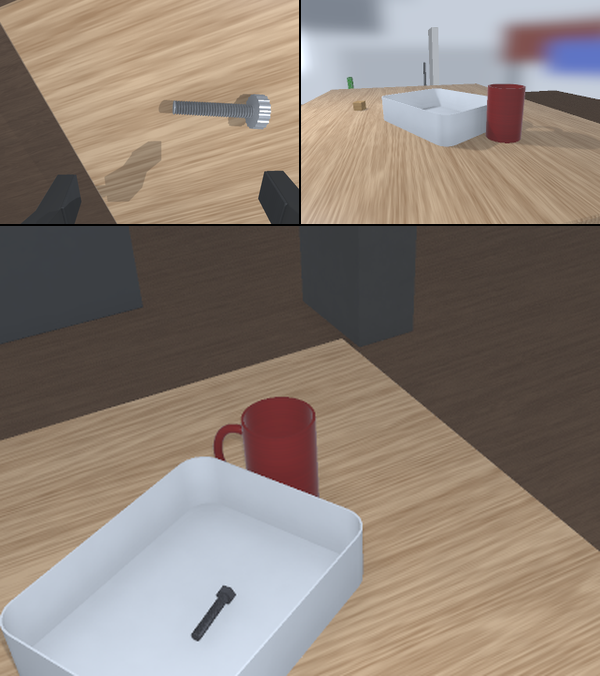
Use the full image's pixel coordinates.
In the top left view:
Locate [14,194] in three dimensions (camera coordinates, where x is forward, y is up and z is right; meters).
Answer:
(1.355, -0.445, -0.732)

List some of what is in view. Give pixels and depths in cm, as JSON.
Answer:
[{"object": "bolt", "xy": [251, 112], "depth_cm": 20.4}]

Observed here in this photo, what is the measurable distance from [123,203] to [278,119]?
7.02 inches

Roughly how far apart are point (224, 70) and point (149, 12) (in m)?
0.08

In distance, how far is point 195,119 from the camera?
0.747 feet

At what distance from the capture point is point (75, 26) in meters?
0.19

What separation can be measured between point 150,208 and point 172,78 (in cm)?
15.1

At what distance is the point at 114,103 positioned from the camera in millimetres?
220

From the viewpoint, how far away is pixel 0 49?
1.01 metres

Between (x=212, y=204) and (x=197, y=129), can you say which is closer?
(x=197, y=129)

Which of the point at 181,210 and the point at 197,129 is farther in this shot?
the point at 181,210

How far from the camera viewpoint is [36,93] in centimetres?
109.7

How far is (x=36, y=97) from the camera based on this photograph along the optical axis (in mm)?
1106

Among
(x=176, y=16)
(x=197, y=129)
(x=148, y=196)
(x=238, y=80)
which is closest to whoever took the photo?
(x=176, y=16)

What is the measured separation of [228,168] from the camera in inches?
9.93

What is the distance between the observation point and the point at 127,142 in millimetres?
238

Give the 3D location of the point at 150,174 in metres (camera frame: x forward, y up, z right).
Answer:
(0.255, -0.064, 0.001)

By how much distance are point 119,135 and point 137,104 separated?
0.04 meters
